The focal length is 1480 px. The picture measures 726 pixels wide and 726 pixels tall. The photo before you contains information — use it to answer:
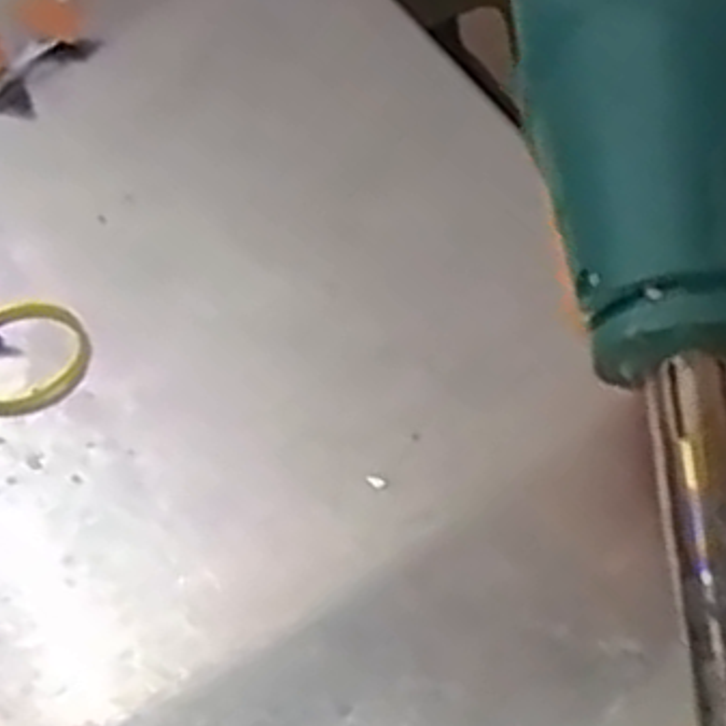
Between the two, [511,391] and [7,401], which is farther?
[511,391]

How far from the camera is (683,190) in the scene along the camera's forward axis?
0.214 meters

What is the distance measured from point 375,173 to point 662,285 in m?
0.165

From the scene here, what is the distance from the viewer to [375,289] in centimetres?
34.9

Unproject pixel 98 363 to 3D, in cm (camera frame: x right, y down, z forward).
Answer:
(-5.9, 0.0, 33.4)

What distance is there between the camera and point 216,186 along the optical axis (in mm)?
371

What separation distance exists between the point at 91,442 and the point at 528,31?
140 millimetres

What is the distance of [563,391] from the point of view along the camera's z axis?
36.8 cm

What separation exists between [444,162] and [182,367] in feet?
0.276

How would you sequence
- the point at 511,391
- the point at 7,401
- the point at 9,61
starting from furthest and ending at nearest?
the point at 9,61 → the point at 511,391 → the point at 7,401

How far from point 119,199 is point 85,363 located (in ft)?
0.174

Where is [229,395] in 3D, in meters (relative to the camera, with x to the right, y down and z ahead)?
(-0.030, 0.007, 0.332)

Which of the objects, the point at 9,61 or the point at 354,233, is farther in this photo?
the point at 9,61

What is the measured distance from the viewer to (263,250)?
13.96 inches

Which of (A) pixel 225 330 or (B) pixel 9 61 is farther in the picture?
(B) pixel 9 61

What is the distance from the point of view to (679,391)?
0.210 m

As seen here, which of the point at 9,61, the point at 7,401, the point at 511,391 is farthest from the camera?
the point at 9,61

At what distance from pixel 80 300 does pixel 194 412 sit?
0.044 m

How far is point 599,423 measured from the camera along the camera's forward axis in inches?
14.71

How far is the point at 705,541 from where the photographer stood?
0.656 ft

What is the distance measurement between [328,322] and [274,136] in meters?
0.061

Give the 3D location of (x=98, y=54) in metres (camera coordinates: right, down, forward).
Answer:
(-0.071, -0.082, 0.410)

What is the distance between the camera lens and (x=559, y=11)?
0.227 meters
